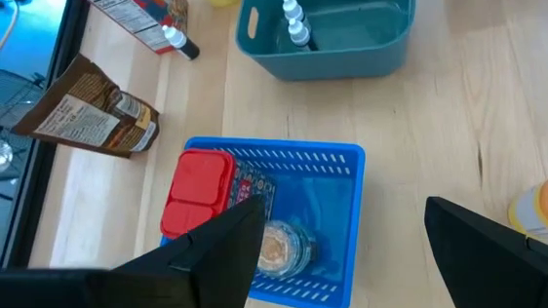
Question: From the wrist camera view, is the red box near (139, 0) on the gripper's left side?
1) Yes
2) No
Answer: 1)

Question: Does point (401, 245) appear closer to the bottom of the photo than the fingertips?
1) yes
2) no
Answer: 1)

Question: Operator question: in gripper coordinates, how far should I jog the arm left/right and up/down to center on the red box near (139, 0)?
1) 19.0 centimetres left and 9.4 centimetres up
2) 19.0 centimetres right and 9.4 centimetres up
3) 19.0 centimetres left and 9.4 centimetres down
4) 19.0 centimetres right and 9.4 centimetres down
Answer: 1)

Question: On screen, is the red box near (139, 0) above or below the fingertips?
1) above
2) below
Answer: 1)

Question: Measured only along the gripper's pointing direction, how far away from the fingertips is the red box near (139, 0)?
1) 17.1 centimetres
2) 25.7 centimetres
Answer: 2)

